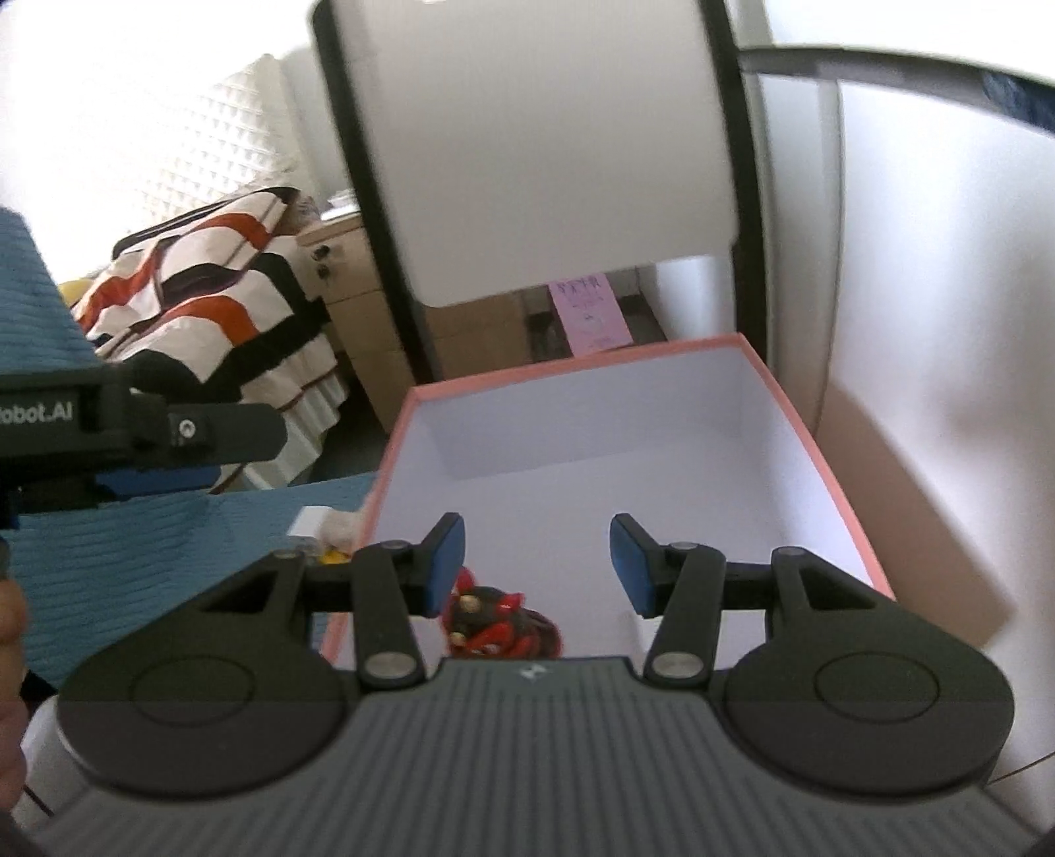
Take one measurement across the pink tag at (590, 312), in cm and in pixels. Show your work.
Physical span ≈ 15.4 cm
Edge pixels: (562, 323), (617, 303)
Apparent span = sqrt((617 - 562)^2 + (323 - 303)^2) = 59 px
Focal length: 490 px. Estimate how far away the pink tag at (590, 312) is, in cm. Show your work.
Distance from the camera = focal length * physical span / apparent span = 490 * 15.4 / 59 = 127.9 cm
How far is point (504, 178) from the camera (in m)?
0.357
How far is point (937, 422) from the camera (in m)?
0.217
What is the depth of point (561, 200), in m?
0.368
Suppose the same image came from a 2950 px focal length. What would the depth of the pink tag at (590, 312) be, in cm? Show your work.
Distance from the camera = focal length * physical span / apparent span = 2950 * 15.4 / 59 = 770.0 cm
